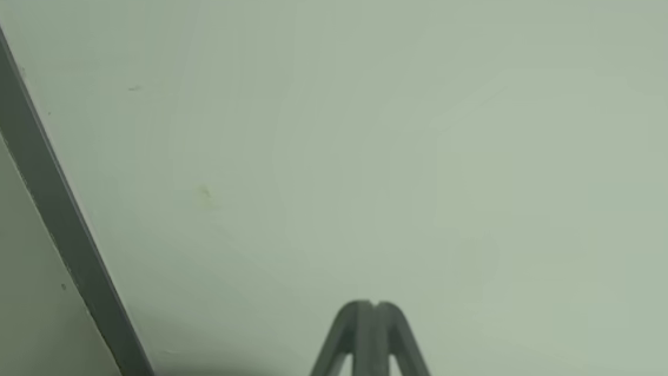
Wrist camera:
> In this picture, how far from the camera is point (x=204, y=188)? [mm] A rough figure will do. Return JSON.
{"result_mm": 650}
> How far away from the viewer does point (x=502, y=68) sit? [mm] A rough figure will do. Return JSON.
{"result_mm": 549}
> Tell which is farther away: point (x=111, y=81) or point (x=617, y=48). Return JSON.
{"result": "point (x=111, y=81)"}
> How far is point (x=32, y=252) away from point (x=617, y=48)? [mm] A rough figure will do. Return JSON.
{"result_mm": 657}
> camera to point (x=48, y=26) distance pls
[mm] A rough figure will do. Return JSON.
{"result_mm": 600}
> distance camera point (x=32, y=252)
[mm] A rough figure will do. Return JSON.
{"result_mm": 690}
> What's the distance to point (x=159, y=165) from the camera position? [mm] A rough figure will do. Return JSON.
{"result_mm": 645}
